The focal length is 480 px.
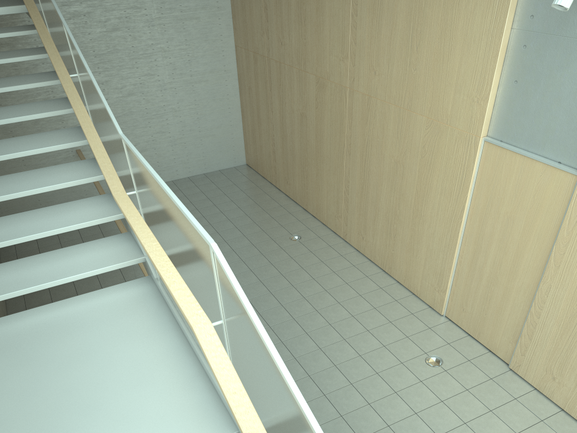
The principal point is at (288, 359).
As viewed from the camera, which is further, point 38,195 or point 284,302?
point 38,195

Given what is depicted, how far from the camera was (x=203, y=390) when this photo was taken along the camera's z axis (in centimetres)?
276

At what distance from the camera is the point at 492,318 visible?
506 cm

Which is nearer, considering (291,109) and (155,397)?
(155,397)

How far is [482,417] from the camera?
180 inches

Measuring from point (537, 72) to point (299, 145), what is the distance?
424cm

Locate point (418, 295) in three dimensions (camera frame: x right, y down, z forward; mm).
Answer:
(1635, -814, 6026)

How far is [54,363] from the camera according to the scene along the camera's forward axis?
299cm

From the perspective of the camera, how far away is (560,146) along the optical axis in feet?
12.5

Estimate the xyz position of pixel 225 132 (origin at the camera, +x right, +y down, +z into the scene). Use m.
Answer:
(-1.20, -4.33, 9.14)

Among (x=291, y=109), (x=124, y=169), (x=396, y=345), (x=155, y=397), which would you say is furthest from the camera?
(x=291, y=109)

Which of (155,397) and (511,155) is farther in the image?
(511,155)

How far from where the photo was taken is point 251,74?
26.7 ft

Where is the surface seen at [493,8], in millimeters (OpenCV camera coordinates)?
(1651, -2829, 3859)

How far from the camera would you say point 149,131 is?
851 cm

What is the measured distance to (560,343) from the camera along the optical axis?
436 centimetres

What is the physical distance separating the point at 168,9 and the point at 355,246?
4.90 metres

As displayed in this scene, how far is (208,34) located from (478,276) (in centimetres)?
644

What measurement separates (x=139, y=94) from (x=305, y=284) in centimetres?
476

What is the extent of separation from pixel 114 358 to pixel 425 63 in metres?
4.12

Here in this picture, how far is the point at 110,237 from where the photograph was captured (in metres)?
3.91

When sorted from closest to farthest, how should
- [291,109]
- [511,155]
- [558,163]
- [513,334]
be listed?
1. [558,163]
2. [511,155]
3. [513,334]
4. [291,109]

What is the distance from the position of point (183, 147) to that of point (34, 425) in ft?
25.2
